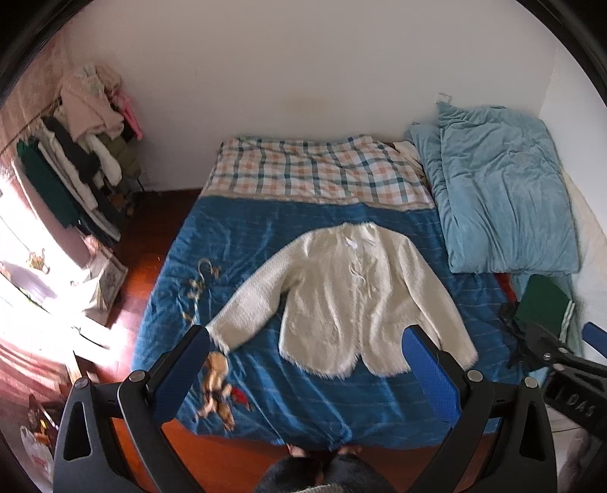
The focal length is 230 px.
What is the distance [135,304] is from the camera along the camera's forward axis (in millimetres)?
1167

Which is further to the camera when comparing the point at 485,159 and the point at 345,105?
the point at 345,105

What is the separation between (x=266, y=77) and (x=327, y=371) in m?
1.347

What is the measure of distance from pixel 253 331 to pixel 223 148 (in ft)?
3.584

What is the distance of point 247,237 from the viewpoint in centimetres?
88.6

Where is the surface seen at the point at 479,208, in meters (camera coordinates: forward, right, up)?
(0.740, 0.712, 0.194)

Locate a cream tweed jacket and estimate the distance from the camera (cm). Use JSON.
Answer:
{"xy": [349, 296], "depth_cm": 74.6}

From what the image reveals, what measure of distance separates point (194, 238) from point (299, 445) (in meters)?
0.842

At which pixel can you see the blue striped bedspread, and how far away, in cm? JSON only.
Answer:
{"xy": [243, 243], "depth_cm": 87.1}

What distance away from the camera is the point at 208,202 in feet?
3.225

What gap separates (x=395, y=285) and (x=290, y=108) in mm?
1060

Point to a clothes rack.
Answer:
(76, 159)

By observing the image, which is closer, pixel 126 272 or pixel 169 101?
pixel 169 101

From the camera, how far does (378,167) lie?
1.049 m

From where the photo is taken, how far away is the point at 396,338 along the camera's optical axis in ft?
2.141

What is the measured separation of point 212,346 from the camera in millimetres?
647

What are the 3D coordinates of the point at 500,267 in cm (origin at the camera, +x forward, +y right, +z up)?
(68.5, 78.0, -4.7)

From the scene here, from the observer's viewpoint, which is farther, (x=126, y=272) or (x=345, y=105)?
(x=126, y=272)

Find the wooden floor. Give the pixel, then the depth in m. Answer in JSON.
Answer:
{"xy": [152, 235], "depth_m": 1.459}

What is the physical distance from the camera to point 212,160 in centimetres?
141.3

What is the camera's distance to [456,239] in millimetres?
766
